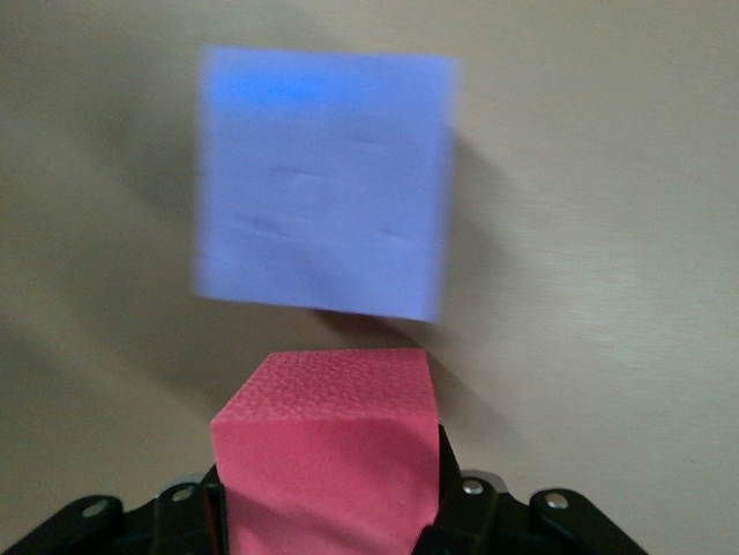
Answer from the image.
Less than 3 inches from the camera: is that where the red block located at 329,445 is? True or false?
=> false
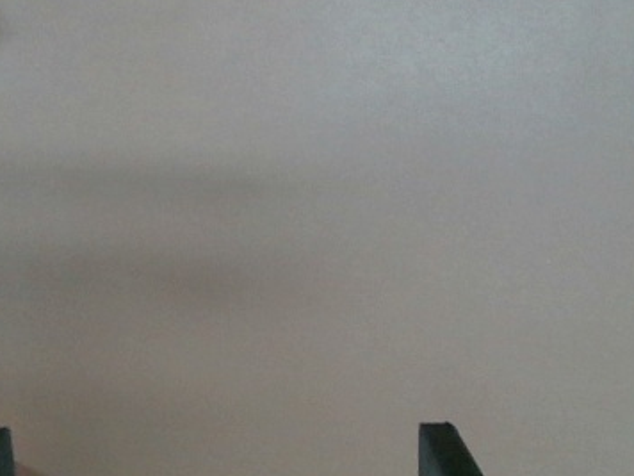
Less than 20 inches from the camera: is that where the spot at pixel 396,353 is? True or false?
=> false
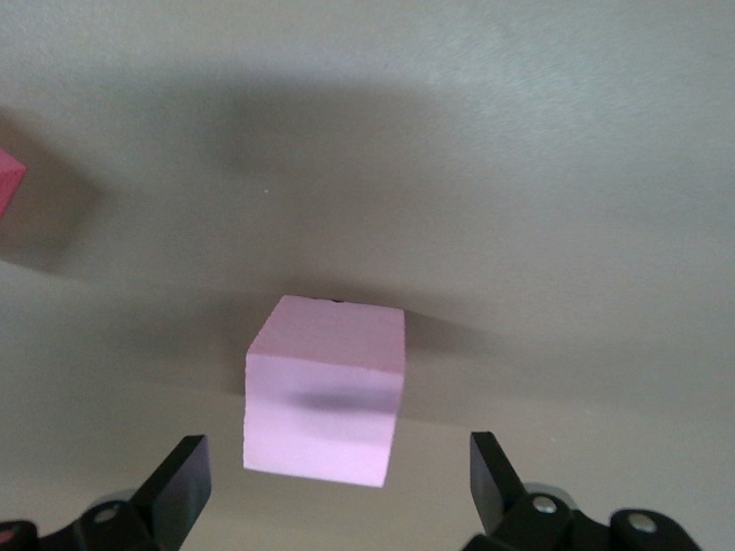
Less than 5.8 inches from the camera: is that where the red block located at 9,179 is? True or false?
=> false
